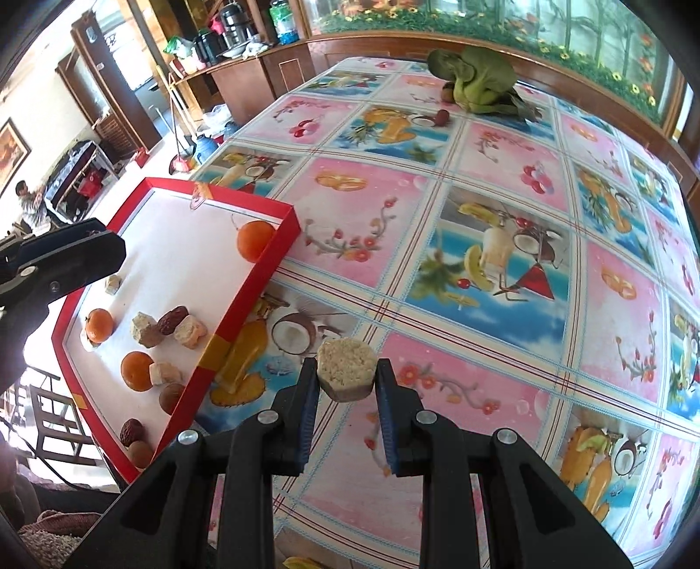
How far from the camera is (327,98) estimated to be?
1.117ft

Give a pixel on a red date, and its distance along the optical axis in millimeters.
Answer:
(442, 117), 265 millimeters

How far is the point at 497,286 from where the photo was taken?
0.571 ft

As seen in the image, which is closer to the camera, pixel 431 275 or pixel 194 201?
pixel 431 275

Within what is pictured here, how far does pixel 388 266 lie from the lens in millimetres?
195

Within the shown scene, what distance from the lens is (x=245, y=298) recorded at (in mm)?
180

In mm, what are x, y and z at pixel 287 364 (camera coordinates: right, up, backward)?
(-40, -46, -174)

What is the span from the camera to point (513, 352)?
0.152 metres

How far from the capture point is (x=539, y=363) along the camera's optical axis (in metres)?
0.144

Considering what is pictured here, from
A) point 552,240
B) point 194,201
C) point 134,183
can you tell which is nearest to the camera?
point 552,240

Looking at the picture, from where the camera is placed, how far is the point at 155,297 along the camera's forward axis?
8.20 inches

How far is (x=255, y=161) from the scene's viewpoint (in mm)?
285

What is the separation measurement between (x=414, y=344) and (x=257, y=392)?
0.358 ft

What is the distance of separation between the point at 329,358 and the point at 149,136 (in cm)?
388.2

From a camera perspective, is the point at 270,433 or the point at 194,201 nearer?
the point at 270,433

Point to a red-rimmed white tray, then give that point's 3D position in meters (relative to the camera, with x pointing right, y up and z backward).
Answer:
[258,280], at (-0.064, 0.011, -0.189)

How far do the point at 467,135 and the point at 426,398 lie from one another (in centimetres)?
29.1

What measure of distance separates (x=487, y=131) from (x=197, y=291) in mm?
367

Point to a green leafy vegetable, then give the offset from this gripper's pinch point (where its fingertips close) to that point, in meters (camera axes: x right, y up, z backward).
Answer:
(476, 83), offset (0.168, 0.314, -0.110)

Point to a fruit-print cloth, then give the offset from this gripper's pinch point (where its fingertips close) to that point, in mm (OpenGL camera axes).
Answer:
[481,197], offset (120, 126, -81)

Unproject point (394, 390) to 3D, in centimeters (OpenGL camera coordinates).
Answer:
(1.7, -3.4, -9.3)
